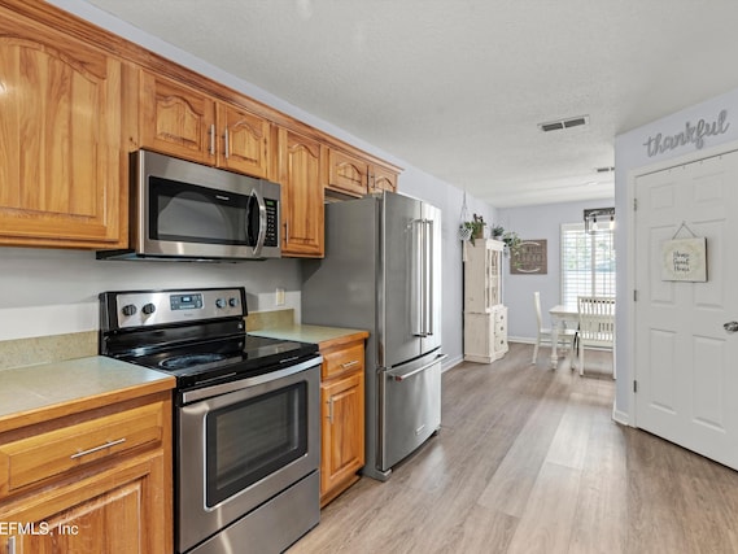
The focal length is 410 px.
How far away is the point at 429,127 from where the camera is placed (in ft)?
11.0

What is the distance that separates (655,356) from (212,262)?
3.38 m

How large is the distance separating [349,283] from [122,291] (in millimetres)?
1302

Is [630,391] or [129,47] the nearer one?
[129,47]

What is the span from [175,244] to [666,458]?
3427mm

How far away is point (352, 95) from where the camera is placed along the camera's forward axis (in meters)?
2.72

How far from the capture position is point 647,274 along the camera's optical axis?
11.1 feet

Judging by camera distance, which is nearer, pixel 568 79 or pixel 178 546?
pixel 178 546

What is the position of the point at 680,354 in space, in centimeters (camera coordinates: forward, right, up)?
(315, 229, -58)

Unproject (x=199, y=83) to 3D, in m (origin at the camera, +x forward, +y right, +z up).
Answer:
(1.90, -0.80, 0.91)

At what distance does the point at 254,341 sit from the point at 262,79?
1589 mm

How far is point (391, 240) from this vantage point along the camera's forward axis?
2.60 m

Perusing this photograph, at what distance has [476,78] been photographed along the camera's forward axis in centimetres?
251

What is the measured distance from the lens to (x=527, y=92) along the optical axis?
273 centimetres

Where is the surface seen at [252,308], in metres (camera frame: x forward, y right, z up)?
(2.60, -0.75, -0.20)

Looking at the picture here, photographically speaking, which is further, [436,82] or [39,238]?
[436,82]

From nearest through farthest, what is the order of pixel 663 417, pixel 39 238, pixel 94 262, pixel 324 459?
1. pixel 39 238
2. pixel 94 262
3. pixel 324 459
4. pixel 663 417

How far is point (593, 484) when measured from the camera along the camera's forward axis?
2562 mm

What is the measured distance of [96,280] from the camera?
1.82m

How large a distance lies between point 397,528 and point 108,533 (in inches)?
53.1

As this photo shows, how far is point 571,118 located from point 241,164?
255 centimetres

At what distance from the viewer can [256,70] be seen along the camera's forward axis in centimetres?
238

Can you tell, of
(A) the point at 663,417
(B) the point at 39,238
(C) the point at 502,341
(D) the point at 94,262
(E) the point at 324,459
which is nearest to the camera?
(B) the point at 39,238
